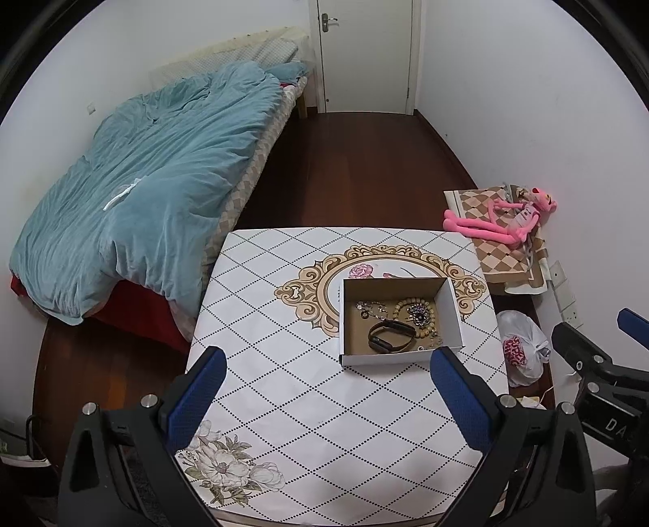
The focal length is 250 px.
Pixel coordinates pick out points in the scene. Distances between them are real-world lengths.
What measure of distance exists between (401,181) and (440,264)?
107.1 cm

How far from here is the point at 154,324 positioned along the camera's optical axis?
0.540m

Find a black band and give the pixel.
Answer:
(392, 336)

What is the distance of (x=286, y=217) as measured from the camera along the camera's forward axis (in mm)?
1227

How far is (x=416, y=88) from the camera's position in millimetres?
1759

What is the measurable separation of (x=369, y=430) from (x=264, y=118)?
100.3 centimetres

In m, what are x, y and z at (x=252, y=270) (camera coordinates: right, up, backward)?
(-0.150, 0.012, -0.492)

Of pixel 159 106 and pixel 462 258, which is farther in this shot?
pixel 159 106

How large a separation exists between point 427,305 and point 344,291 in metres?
0.153

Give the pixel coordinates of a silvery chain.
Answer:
(370, 308)

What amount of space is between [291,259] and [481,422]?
0.465 meters

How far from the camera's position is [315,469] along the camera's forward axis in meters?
0.286

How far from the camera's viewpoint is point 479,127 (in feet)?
3.376

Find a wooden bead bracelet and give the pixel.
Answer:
(413, 311)

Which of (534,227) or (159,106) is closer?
(534,227)

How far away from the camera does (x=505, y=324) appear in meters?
0.728

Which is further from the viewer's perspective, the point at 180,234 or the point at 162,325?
the point at 162,325

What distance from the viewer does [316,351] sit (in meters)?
0.395

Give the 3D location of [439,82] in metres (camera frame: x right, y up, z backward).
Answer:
(0.856, 1.477, -1.321)

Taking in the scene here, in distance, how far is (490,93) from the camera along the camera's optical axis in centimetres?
80.7

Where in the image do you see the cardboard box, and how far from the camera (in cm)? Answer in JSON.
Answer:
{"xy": [399, 358], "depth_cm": 34.3}
